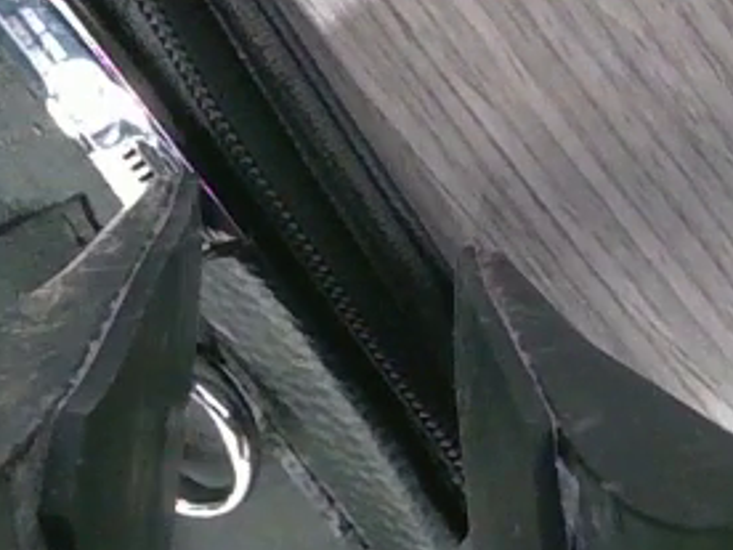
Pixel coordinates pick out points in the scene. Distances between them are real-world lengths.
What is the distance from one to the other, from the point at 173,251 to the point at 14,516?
68 millimetres

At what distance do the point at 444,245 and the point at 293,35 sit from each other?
0.115 ft

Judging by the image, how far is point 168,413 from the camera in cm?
10.8

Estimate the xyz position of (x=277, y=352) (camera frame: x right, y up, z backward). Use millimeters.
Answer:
(-12, -10, -161)

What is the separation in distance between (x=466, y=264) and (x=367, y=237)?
1.9 centimetres

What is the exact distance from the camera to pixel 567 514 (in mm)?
79

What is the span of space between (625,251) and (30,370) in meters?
0.08

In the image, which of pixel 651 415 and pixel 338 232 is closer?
pixel 651 415

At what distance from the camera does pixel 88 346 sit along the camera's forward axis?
104mm

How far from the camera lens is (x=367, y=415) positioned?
162mm

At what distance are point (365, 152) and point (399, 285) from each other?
0.062 feet

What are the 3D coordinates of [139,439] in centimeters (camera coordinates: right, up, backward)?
(-1.8, -1.3, -9.5)

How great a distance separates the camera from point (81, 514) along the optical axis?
0.08 metres

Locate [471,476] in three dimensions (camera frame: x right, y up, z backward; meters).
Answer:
(0.013, -0.024, -0.145)

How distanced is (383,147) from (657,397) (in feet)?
0.22

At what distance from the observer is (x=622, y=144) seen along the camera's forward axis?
0.471 feet

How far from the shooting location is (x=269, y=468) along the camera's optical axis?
173 mm

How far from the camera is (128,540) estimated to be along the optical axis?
0.312 ft

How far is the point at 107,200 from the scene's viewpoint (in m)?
0.16
